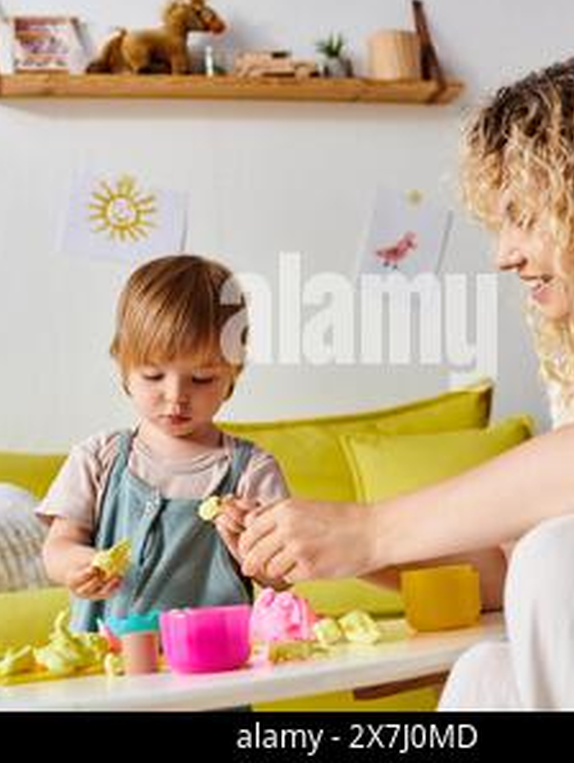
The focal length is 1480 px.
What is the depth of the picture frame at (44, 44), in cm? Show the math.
Opposite edges: (12, 47), (85, 47)
Real span ≈ 16.0 cm
Span in pixels = 85 − 12 = 73 px
Distance from the camera = focal length × real span / span in pixels = 1480 × 16.0 / 73 = 324.4 cm
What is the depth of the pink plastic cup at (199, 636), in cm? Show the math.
Opposite edges: (160, 640), (251, 640)
Real span ≈ 7.5 cm
Span in pixels = 251 − 160 = 91 px
Distance from the camera = focal length × real span / span in pixels = 1480 × 7.5 / 91 = 122.0 cm
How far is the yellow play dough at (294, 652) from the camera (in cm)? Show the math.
Opposite edges: (266, 655), (315, 647)
Real span ≈ 4.3 cm
Span in pixels = √((315 − 266)² + (655 − 647)²) = 50 px
Distance from the camera = focal length × real span / span in pixels = 1480 × 4.3 / 50 = 127.3 cm
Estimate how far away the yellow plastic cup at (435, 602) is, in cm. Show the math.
Opposite edges: (400, 597), (482, 598)
Real span ≈ 7.8 cm
Span in pixels = √((482 − 400)² + (598 − 597)²) = 82 px
Distance from the camera = focal length × real span / span in pixels = 1480 × 7.8 / 82 = 140.8 cm
